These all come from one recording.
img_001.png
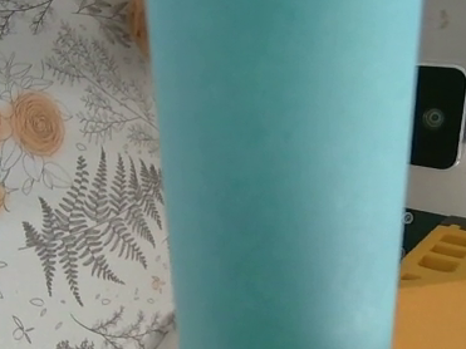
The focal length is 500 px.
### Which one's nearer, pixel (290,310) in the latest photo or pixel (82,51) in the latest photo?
pixel (290,310) in the latest photo

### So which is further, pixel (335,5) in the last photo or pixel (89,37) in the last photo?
pixel (89,37) in the last photo

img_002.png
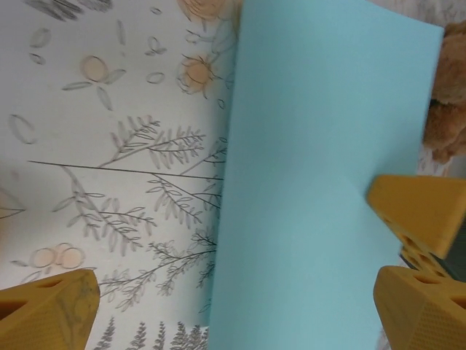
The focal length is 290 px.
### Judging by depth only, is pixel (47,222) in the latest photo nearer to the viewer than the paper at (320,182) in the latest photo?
yes

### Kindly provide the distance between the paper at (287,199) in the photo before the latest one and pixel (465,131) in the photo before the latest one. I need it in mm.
178

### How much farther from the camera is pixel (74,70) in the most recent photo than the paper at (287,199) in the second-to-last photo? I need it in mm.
64

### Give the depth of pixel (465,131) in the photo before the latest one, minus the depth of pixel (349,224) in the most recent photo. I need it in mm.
50

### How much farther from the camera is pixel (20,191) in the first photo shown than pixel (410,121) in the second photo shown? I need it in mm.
157

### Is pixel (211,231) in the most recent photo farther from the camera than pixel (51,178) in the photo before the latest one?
no

